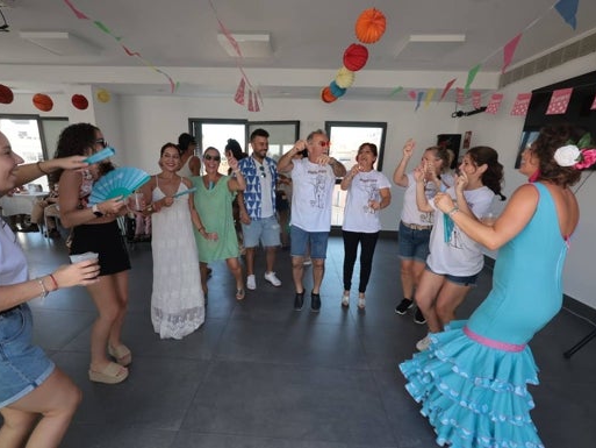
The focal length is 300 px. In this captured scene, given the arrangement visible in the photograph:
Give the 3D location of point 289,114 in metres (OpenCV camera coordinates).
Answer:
(-0.18, -2.23, 6.08)

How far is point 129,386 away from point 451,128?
6.60m

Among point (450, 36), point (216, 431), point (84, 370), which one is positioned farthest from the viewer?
point (450, 36)

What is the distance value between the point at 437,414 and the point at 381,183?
1846 mm

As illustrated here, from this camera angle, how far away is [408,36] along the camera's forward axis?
361 centimetres

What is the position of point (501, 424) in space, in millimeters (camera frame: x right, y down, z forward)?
(1013, 1002, 1555)

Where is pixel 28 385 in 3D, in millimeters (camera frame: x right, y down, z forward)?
(-951, 569, 999)

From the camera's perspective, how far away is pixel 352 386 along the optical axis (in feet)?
6.97

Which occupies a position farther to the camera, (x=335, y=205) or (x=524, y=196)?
(x=335, y=205)

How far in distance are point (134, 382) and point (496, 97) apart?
4932mm

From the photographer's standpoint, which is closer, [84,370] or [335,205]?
[84,370]

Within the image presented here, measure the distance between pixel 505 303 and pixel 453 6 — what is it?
286 cm

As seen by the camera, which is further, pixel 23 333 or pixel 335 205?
pixel 335 205

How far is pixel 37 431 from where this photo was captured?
3.50 ft

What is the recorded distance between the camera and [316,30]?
351 cm

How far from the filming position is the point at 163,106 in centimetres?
612

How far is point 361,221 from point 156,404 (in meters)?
2.17

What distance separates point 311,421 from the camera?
5.98 ft

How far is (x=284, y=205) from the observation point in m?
4.93

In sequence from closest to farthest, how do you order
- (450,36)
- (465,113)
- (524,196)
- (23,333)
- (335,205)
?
(23,333)
(524,196)
(450,36)
(465,113)
(335,205)

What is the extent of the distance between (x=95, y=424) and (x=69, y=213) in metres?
1.25

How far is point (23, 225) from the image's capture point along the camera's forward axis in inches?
231

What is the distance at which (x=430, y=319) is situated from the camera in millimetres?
2353
